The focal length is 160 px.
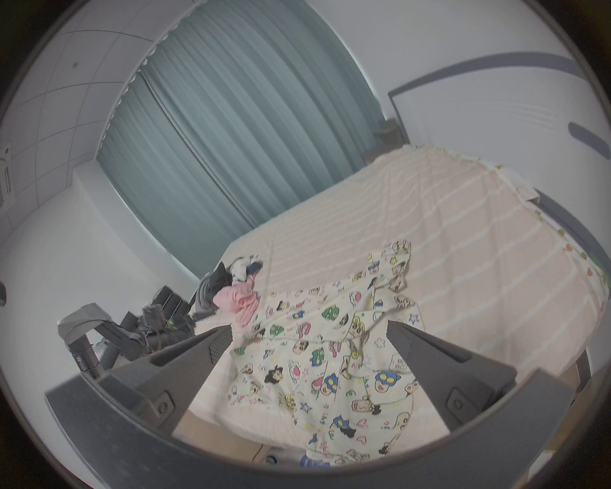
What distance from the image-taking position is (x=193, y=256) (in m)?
2.22

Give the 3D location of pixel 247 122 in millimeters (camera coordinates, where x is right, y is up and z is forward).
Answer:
(-532, 1115, 1245)

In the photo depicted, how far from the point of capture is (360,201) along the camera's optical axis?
0.84 metres

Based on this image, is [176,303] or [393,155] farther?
[176,303]

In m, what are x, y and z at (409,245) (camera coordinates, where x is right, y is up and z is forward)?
(0.316, -0.004, 0.447)

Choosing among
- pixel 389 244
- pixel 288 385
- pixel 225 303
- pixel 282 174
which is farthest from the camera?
pixel 282 174

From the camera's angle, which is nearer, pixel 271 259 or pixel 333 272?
pixel 333 272

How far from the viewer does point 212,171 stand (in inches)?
59.40

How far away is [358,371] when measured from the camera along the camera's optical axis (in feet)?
0.94

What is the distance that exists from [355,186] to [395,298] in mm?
847

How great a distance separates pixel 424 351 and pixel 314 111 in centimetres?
165.9

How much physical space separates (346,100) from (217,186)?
5.026 ft

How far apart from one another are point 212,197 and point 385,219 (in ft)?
5.86

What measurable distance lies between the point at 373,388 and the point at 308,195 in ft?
5.30

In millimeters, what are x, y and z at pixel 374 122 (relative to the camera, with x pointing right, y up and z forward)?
(657, 1154, 1263)

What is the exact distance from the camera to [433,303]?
0.992 feet

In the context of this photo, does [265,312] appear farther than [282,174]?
No

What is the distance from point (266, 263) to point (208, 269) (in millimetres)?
1957

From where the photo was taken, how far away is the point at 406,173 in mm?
617

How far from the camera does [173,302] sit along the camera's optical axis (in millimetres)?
1963

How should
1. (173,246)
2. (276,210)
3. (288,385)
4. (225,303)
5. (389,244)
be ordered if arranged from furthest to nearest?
(173,246)
(276,210)
(225,303)
(389,244)
(288,385)

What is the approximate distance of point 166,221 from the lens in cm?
187.4

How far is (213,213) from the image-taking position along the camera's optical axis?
1.78m
